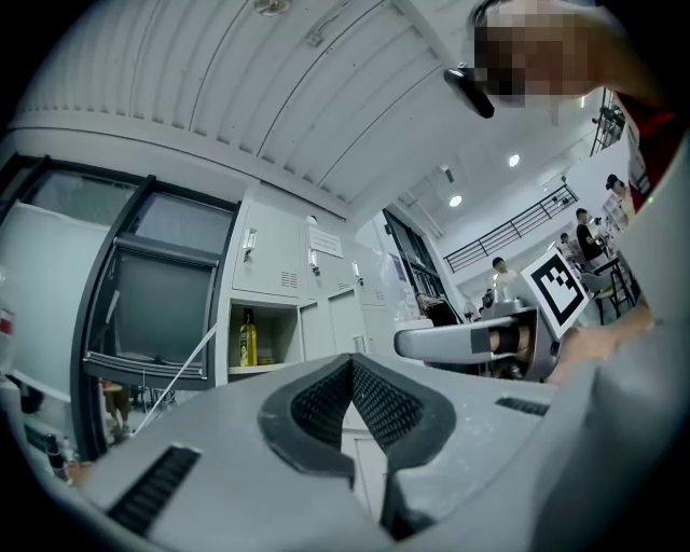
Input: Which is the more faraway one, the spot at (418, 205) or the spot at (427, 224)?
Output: The spot at (427, 224).
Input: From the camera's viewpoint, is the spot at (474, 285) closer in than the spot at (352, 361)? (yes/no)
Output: No.
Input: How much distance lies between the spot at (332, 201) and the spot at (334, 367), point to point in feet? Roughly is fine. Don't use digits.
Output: Seven feet.
